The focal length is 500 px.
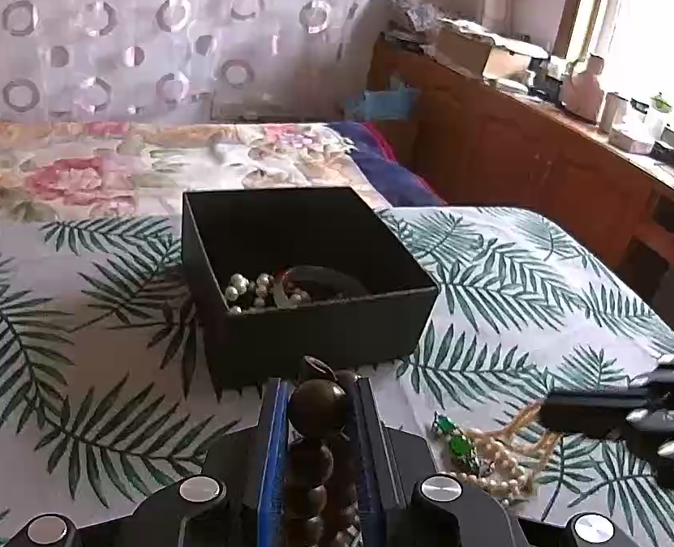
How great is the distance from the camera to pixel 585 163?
1367 millimetres

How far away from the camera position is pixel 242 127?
1.417 metres

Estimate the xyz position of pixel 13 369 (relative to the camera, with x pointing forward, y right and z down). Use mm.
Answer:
(236, -182, 55)

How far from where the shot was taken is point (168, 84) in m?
1.920

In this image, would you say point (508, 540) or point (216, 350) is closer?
point (508, 540)

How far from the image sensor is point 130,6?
1.654 metres

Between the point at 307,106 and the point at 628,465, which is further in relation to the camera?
the point at 307,106

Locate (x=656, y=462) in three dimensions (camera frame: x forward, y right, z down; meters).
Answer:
(0.155, 0.125, 0.073)

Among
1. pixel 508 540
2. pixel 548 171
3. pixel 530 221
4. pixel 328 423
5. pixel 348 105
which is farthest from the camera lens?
pixel 348 105

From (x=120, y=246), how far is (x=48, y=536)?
320 millimetres

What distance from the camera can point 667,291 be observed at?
1360 mm

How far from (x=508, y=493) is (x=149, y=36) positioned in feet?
6.747

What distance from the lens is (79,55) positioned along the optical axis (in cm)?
166.6

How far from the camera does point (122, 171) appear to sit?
1082 mm

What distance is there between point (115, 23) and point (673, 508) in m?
2.130

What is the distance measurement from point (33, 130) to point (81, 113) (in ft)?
2.449

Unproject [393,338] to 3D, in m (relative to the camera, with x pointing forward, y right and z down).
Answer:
(0.298, 0.034, 0.039)

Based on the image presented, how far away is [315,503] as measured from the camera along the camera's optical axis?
0.110 metres

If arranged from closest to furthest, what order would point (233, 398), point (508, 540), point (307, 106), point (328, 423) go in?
point (508, 540) < point (328, 423) < point (233, 398) < point (307, 106)

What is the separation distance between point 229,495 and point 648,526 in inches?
10.98

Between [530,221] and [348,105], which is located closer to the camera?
[530,221]

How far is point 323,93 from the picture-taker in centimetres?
223.1

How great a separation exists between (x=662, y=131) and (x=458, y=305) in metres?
1.582
